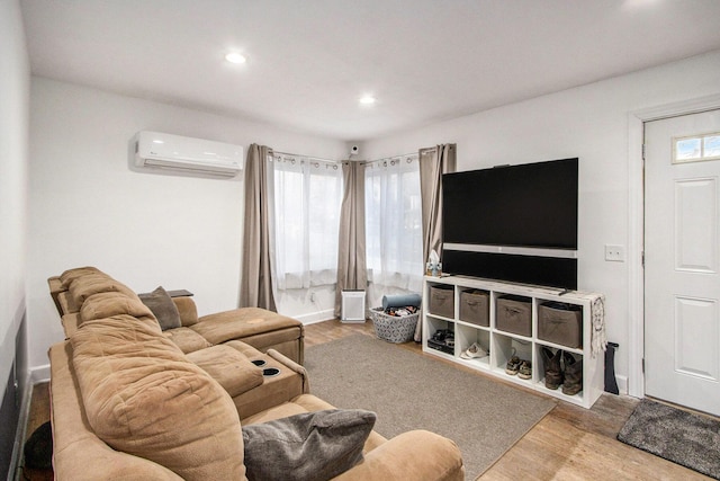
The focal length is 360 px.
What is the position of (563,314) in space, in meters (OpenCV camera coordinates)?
(1.55, 0.57, 2.76)

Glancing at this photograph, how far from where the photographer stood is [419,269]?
445cm

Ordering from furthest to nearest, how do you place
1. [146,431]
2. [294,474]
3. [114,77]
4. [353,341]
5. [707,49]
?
[353,341]
[114,77]
[707,49]
[294,474]
[146,431]

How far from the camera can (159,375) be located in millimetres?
874

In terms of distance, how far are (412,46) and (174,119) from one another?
8.40 ft

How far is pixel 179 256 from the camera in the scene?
3.72 m

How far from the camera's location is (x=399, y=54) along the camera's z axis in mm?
2514

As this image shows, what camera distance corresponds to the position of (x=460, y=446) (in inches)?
86.6

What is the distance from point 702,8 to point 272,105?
10.5 ft

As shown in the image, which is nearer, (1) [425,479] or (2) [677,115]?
(1) [425,479]

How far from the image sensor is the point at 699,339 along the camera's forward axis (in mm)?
2588

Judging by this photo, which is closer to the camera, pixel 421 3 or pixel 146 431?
pixel 146 431

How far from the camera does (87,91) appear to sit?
3.18 metres

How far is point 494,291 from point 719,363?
1.53 meters

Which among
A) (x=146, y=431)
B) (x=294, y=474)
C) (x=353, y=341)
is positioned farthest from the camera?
(x=353, y=341)

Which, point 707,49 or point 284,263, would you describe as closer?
point 707,49

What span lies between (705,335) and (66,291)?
4271 mm

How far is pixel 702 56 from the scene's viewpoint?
8.27 feet

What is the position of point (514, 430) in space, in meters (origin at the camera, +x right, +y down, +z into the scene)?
(1.01, 1.24, 2.37)

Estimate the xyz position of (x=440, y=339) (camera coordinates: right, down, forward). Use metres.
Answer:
(0.85, 1.04, 3.82)

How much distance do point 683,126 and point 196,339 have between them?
3.87 meters

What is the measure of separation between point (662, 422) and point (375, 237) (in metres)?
3.42

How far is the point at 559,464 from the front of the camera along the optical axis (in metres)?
2.04
